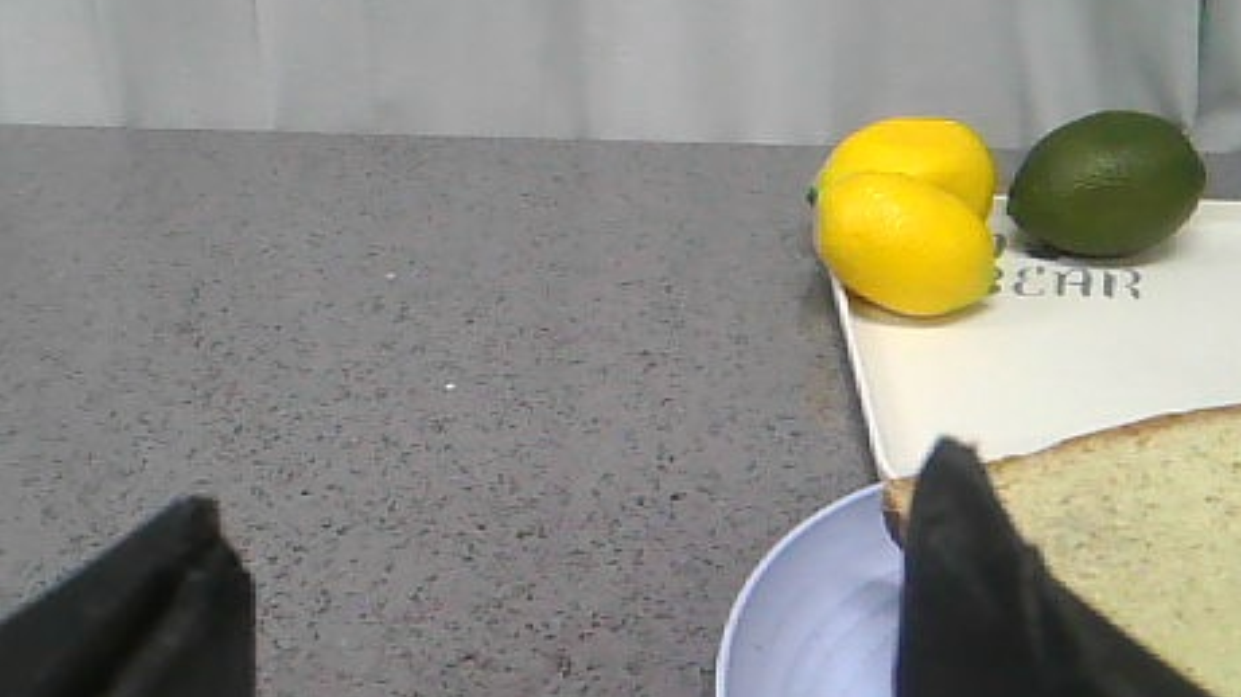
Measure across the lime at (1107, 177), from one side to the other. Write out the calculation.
Real span ≈ 6.8 cm
Opposite edges: (1107, 111), (1107, 259)
Span in the image = 259 - 111 = 148 px
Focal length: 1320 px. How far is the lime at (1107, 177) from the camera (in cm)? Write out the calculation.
Distance from the camera = focal length × real span / span in the image = 1320 × 6.8 / 148 = 60.6 cm
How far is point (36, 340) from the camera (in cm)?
55.2
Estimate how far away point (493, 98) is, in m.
0.759
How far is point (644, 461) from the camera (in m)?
0.479
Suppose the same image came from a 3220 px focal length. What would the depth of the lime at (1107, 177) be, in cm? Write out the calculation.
Distance from the camera = focal length × real span / span in the image = 3220 × 6.8 / 148 = 147.9 cm
